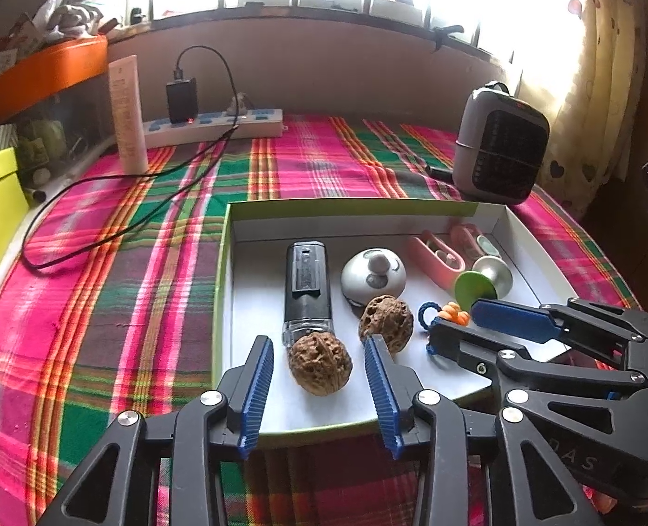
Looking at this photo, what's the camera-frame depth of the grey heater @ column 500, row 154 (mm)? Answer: 256
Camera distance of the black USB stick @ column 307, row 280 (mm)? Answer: 156
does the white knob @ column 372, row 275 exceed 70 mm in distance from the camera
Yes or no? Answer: yes
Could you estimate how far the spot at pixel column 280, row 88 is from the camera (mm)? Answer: 464
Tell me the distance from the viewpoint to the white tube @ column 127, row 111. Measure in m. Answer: 0.23
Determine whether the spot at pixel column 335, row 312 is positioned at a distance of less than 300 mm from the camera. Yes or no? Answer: yes
